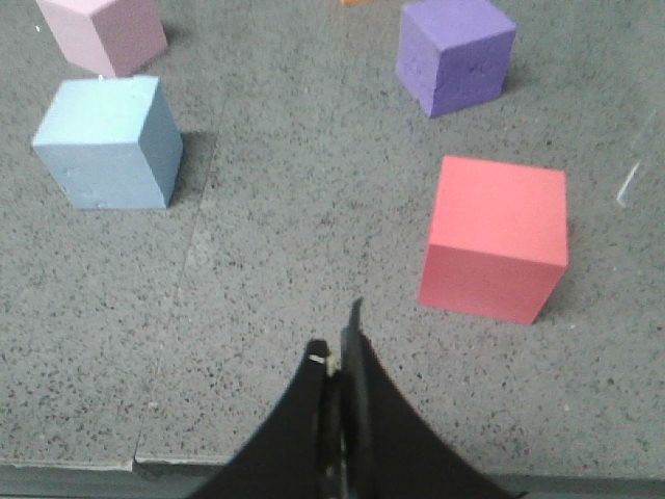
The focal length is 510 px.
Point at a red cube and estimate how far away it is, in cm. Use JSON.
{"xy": [497, 241], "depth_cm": 23.7}
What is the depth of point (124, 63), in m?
0.412
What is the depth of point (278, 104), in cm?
39.2
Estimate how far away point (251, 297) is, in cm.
29.3
